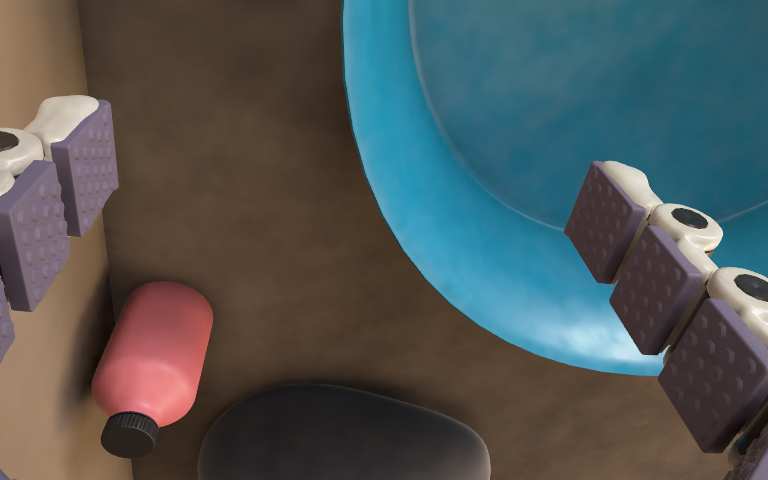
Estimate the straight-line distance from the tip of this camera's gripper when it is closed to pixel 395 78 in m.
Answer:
0.411

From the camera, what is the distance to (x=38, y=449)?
55.1 cm

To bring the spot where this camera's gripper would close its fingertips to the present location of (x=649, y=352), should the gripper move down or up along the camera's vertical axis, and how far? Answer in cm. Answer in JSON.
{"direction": "down", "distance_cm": 4.1}

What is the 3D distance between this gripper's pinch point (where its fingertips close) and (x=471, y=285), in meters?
0.438

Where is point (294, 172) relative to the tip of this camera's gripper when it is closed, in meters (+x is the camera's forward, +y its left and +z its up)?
(0.514, 0.094, 0.058)

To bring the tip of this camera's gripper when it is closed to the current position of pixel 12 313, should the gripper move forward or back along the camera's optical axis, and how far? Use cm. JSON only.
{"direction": "forward", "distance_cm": 32.4}

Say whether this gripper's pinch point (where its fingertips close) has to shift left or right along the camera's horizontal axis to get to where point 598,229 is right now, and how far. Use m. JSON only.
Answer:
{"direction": "right", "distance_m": 0.059}

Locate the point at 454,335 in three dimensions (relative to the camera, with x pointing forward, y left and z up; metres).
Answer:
(0.827, -0.099, -0.134)

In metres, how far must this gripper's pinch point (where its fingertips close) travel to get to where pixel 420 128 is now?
0.457

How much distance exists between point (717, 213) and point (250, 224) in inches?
22.54

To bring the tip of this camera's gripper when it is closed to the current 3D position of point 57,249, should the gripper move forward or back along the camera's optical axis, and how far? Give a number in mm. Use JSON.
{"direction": "back", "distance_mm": 37}

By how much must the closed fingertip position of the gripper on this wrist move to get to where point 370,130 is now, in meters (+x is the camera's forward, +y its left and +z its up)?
(0.306, 0.004, 0.067)

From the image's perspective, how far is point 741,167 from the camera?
69.6 centimetres

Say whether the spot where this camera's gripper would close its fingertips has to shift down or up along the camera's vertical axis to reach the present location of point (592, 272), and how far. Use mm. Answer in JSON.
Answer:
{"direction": "down", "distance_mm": 25}

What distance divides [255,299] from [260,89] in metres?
0.282

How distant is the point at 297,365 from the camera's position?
2.745 ft

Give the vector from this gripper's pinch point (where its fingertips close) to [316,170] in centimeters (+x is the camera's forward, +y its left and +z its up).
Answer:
(51.4, 7.0, 6.1)

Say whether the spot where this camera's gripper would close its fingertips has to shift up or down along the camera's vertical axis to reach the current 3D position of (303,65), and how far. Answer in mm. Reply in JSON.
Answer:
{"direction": "up", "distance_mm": 158}

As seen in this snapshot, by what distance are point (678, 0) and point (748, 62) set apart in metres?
0.115

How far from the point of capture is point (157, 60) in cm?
58.0
